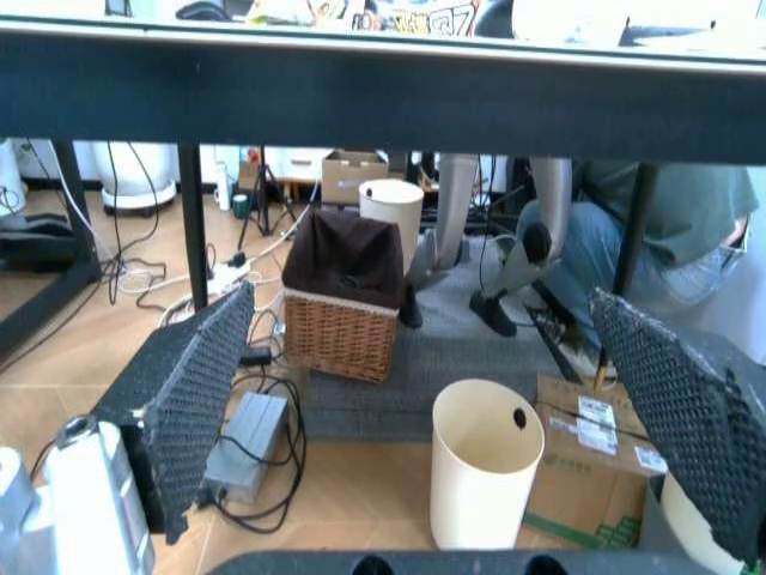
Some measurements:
Lengthwise, the wicker basket comes in at around 290 mm.
Relative to the camera, the wicker basket sits at a depth of 1050 mm.
Looking through the camera, the cardboard box is about 817 mm away.
